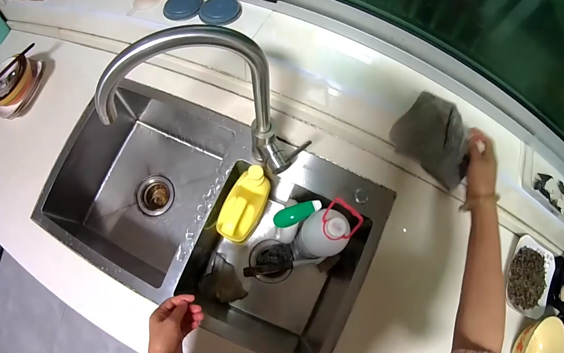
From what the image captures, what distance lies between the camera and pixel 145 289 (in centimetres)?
54.2

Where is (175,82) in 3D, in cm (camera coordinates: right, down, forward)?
(-25.8, -23.2, 69.6)

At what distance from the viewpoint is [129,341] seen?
508mm

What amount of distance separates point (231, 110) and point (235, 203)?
0.697 ft

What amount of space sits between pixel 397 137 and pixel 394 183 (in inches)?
8.13

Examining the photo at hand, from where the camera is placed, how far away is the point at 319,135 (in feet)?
2.161

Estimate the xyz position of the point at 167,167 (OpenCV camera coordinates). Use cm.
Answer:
(-33.7, -3.0, 86.6)

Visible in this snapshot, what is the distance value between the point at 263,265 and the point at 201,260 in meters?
0.166

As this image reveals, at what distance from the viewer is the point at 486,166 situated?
37.2cm

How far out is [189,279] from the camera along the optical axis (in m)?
0.728

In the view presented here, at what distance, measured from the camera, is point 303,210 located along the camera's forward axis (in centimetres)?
58.1

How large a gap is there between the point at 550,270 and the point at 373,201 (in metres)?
0.606

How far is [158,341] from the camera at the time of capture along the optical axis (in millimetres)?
365

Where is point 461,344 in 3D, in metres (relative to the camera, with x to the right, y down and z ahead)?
(0.233, 0.211, 0.306)

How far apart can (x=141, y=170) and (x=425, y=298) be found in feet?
2.741

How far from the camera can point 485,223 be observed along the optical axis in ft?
1.172

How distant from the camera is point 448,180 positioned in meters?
0.431

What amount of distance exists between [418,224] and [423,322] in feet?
0.702
